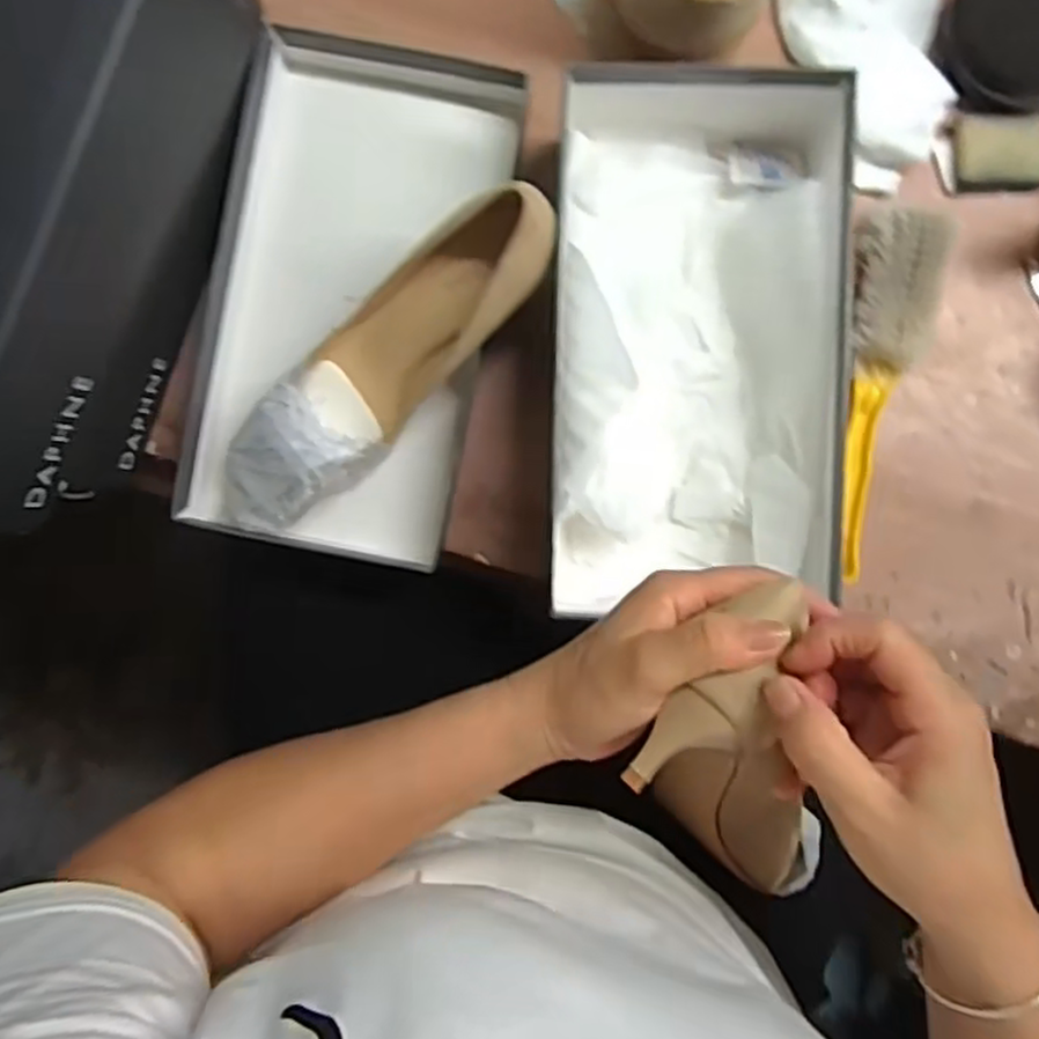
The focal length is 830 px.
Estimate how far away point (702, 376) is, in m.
0.44
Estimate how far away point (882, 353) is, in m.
0.50
